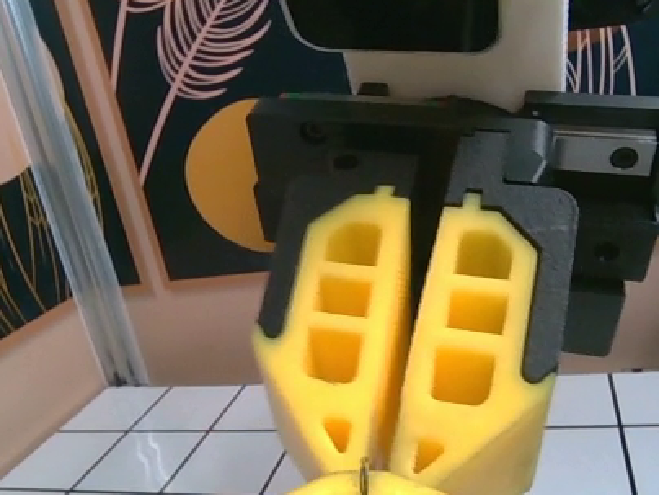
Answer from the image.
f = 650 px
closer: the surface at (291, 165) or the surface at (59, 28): surface at (291, 165)
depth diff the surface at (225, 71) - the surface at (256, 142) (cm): 57.6
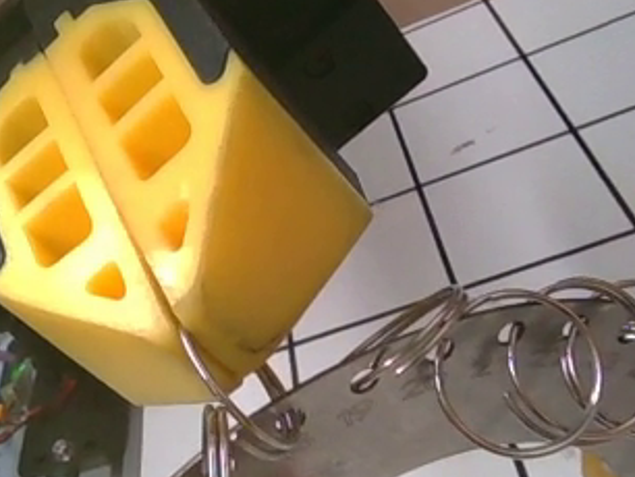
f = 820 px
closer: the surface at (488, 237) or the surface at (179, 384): surface at (179, 384)
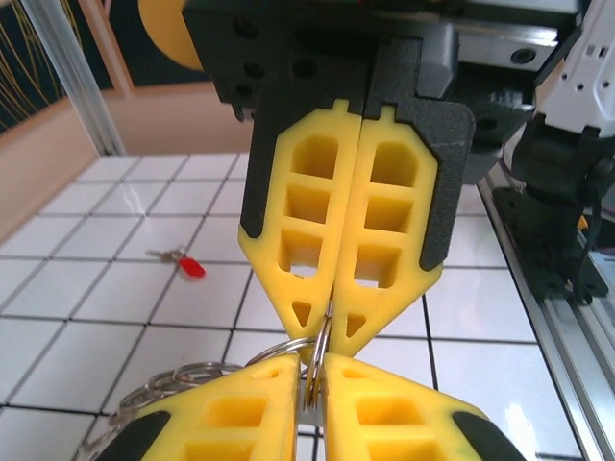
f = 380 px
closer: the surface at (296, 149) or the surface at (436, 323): surface at (296, 149)
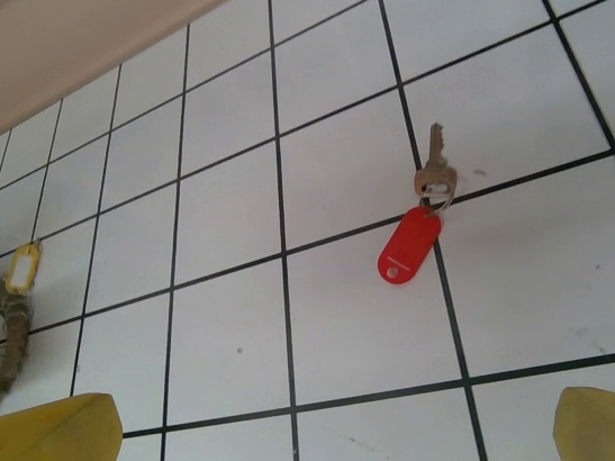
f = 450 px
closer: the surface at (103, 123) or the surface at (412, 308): surface at (412, 308)
